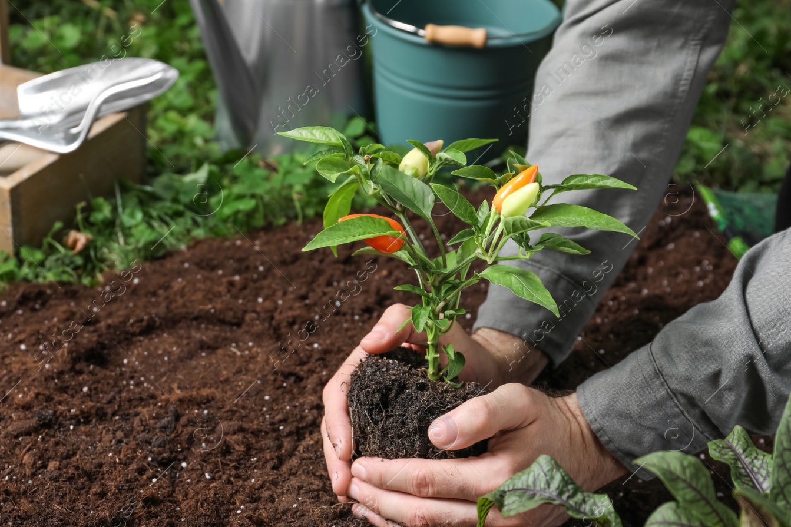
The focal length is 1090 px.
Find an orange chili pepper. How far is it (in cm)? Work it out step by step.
Pixel: (382, 239)
Opposite edges: (344, 216), (402, 247)
Size in the image = sqrt((402 - 344)^2 + (247 - 216)^2) = 66 px
Actual size: about 4.2 cm
Distance from the camera = focal length * actual size / size in the image = 1090 * 4.2 / 66 = 69.4 cm
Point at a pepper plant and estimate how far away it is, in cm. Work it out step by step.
Pixel: (469, 242)
Opposite edges: (283, 135), (636, 237)
Size in the image = sqrt((636 - 283)^2 + (237 - 135)^2) = 367 px
Actual size: about 23.2 cm
Distance from the camera = focal length * actual size / size in the image = 1090 * 23.2 / 367 = 68.9 cm
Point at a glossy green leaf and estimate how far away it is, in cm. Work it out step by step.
Pixel: (549, 493)
Opposite edges: (483, 496), (611, 506)
Size in the image = sqrt((611 - 483)^2 + (506 - 496)^2) = 128 px
Actual size: about 7.3 cm
Distance from the camera = focal length * actual size / size in the image = 1090 * 7.3 / 128 = 62.2 cm
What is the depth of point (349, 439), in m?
0.792
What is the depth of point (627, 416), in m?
0.757
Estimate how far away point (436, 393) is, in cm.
75.9
